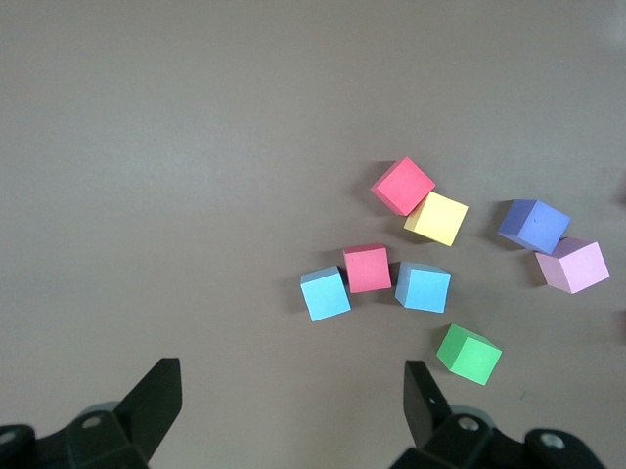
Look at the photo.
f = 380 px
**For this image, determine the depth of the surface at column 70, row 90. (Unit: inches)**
22.5

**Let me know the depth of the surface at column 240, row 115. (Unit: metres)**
0.583

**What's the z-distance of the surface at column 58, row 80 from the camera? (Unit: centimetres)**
57.0

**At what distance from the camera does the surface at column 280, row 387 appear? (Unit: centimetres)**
63.4

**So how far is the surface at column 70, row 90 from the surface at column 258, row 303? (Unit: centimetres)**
43.6

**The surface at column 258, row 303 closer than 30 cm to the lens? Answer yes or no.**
no

